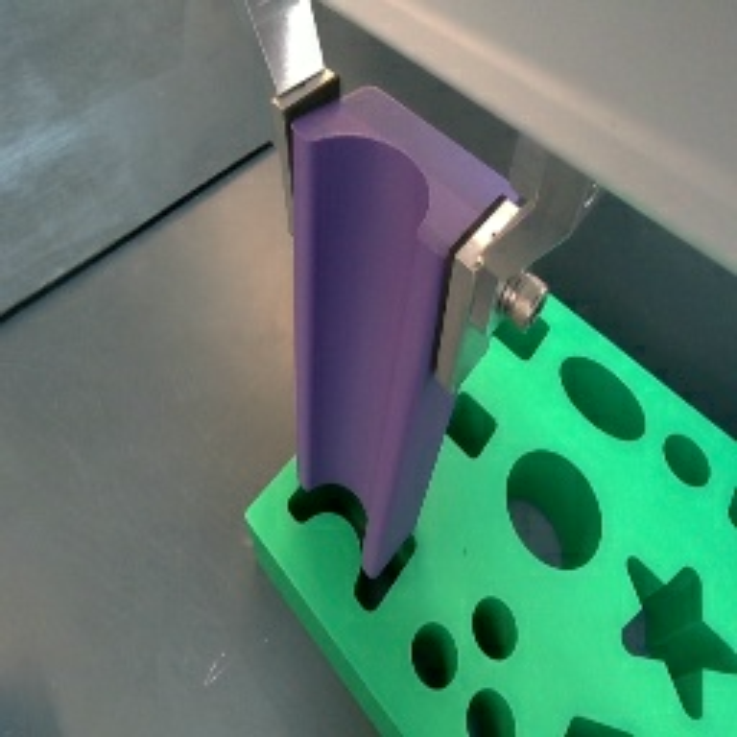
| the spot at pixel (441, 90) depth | 380 millimetres |
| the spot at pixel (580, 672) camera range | 209 millimetres |
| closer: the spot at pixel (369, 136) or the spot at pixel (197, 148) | the spot at pixel (369, 136) |
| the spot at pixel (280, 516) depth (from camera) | 235 millimetres |
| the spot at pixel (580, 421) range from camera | 273 millimetres |
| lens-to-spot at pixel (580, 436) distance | 268 millimetres |
